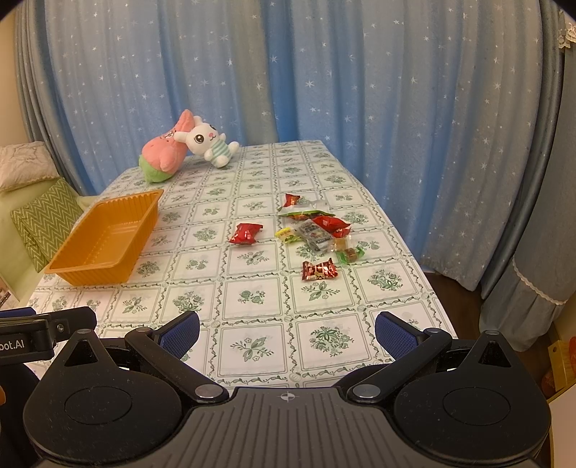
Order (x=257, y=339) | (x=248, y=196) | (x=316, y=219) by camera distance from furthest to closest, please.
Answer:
(x=248, y=196), (x=316, y=219), (x=257, y=339)

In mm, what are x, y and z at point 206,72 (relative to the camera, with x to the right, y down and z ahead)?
(-315, -698, 860)

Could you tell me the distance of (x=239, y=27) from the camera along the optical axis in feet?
2.252

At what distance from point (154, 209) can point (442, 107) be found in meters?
1.032

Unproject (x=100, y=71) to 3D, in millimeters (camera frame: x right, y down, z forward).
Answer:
(-896, -856, 844)

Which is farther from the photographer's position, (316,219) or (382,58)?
(382,58)

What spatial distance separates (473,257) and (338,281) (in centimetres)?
116.4

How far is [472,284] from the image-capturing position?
48.02 inches

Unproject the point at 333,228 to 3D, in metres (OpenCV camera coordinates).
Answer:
(0.083, -0.037, 0.481)

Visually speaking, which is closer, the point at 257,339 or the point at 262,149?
the point at 257,339

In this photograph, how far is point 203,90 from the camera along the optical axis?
90.8 cm

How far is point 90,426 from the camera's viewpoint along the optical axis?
0.036m

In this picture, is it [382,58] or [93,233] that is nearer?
[93,233]

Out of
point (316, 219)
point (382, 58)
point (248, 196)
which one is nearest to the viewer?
point (316, 219)

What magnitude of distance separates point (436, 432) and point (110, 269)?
0.478 metres

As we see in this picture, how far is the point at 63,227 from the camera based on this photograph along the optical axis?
1.064 m

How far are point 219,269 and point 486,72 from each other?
1188mm

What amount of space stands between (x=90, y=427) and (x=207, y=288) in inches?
15.20

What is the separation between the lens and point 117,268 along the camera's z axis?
38.9 cm

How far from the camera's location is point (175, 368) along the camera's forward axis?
0.064 metres

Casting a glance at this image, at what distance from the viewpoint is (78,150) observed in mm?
1158

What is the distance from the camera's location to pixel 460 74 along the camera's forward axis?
71.2 centimetres

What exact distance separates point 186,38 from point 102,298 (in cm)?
97.7
